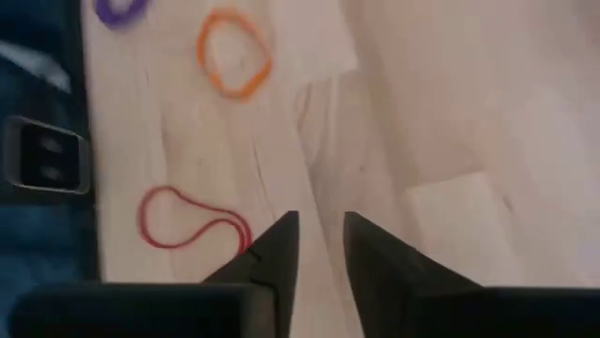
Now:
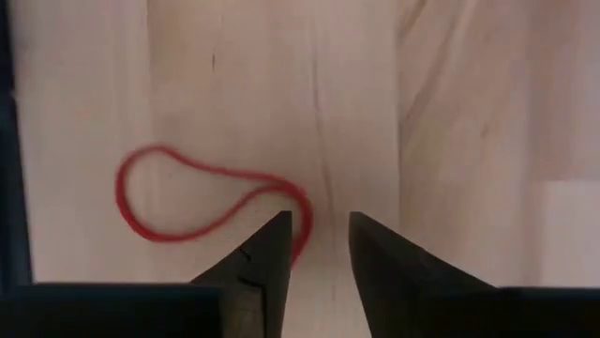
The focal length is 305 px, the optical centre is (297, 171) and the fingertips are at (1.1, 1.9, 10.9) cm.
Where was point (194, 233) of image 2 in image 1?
[180, 244]
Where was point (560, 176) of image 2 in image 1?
[415, 184]
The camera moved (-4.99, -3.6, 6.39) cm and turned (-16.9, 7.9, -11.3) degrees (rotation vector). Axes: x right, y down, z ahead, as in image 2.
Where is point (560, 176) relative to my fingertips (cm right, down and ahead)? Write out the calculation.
In image 1: (415, 184)
Lens distortion: small
Without the rotation = (415, 184) rotated by (16.9, -7.9, 11.3) degrees = (375, 113)
Parallax in x = 375 - 560 = -185 px
Pixels from centre = 375 - 297 = 78 px
Depth = (focal length * move right - pixels from centre * move ahead) / parallax = (305 * (-4.99) - 78 * 6.39) / (-185) = (-1521.95 - 498.42) / (-185) = -2020.37 / (-185) = 10.9 cm
Right of the camera = (x - centre x) * depth / focal length = (560 - 297) * 10.9 / 305 = 9.4 cm
Down from the camera = (y - centre y) * depth / focal length = (176 - 171) * 10.9 / 305 = 0.2 cm
Offset = (right, down, depth) - fingertips = (9.4, 0.2, 10.9) - (1.1, 1.9, 10.9) = (8.3, -1.7, 0.0) cm
Between the fingers? no
